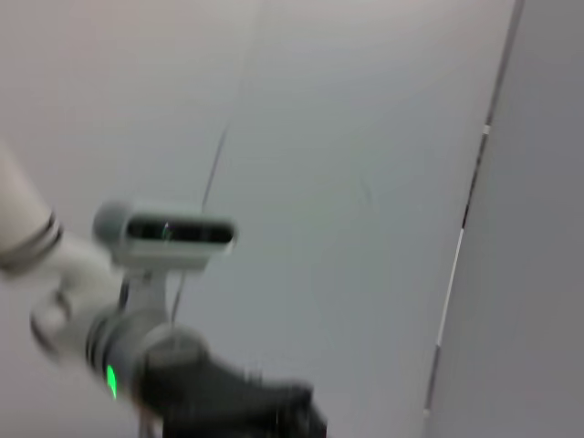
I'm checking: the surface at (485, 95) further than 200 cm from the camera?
no

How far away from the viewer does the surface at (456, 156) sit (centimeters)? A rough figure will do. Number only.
93

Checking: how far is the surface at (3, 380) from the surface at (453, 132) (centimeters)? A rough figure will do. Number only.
76

